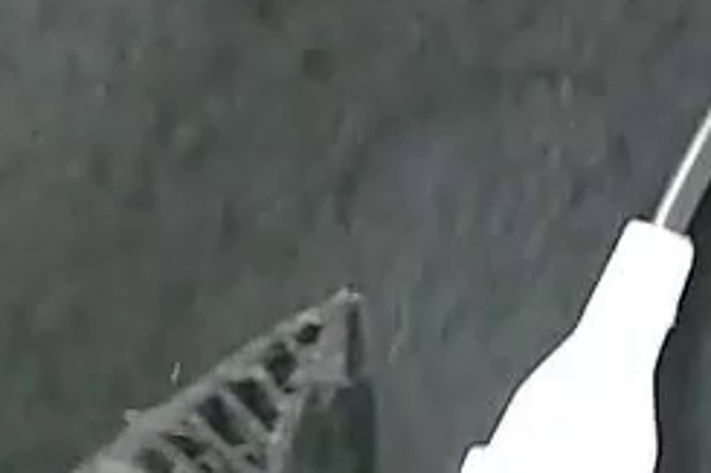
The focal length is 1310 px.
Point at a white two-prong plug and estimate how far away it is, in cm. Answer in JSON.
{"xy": [573, 457], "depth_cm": 16.5}
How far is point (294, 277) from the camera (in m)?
0.186
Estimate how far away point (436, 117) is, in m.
0.187
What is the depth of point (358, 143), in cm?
18.9
